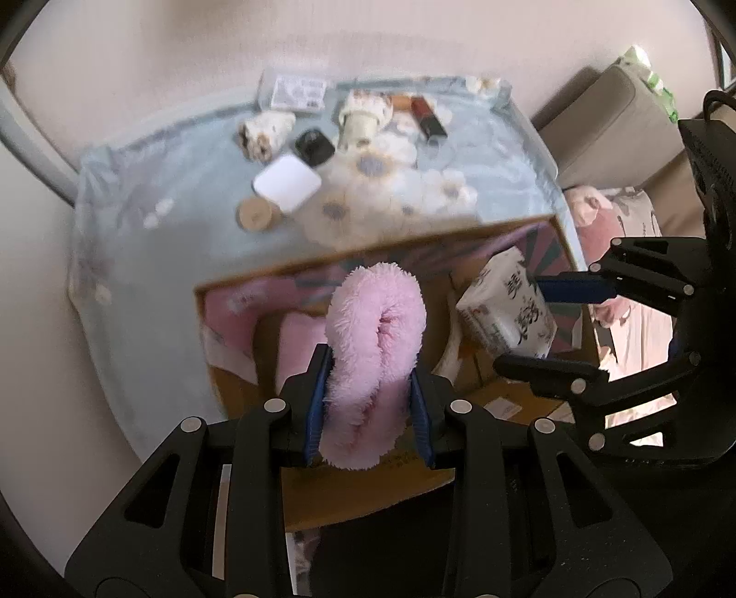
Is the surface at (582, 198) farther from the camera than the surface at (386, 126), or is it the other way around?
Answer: The surface at (582, 198).
